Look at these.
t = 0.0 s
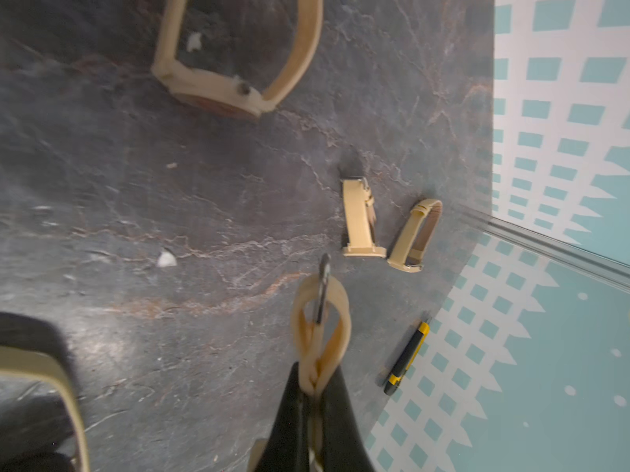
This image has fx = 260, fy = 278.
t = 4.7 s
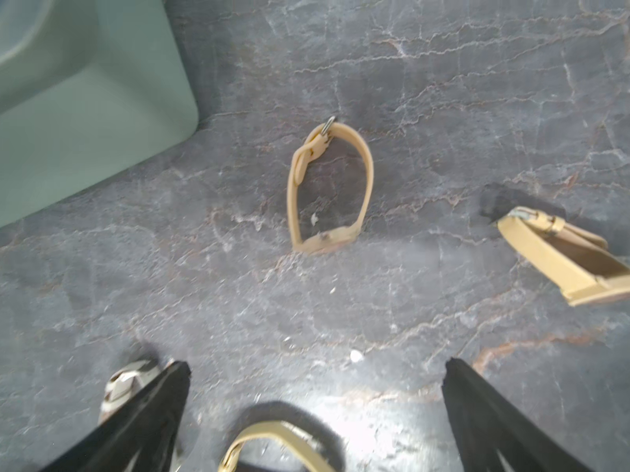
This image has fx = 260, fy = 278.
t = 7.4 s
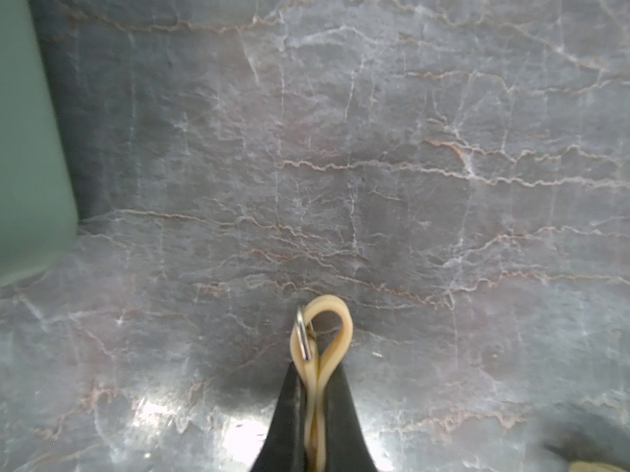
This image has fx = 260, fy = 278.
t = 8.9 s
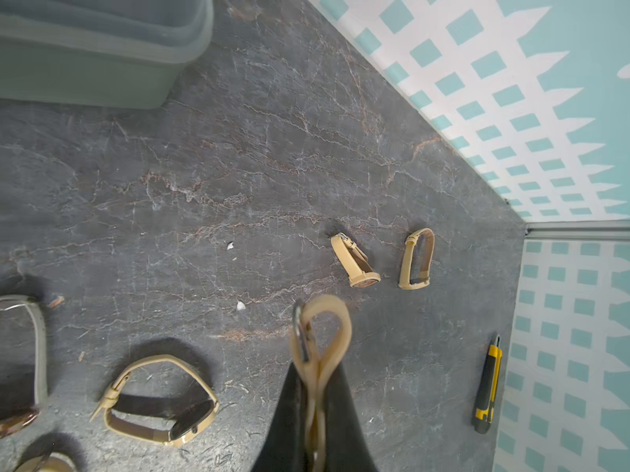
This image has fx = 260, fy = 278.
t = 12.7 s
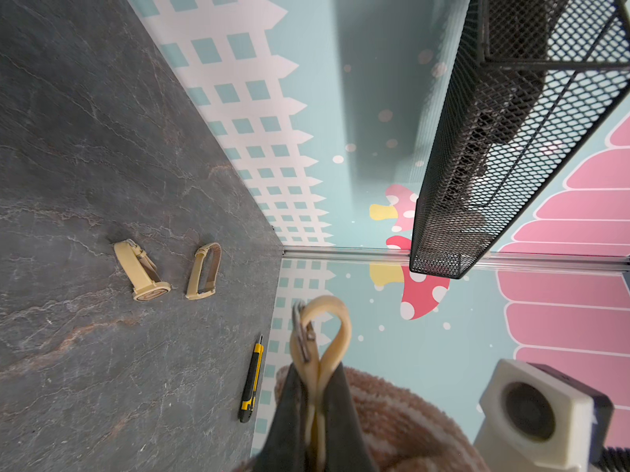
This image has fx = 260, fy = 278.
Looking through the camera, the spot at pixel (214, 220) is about 0.443 meters away.
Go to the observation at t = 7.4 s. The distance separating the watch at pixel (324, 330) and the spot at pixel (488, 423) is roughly 0.075 meters.
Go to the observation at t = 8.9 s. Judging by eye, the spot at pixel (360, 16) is 0.320 meters from the camera.
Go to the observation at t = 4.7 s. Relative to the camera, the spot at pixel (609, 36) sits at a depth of 0.157 meters.
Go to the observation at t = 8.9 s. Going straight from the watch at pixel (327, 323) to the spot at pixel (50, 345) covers 0.230 meters.
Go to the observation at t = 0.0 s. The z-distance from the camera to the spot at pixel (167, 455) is 0.177 meters.
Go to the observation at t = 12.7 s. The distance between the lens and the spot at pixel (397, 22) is 0.302 meters.
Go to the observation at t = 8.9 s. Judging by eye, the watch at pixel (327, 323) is 0.304 meters from the camera.
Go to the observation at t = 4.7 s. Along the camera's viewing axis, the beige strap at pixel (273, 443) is 0.178 meters out.
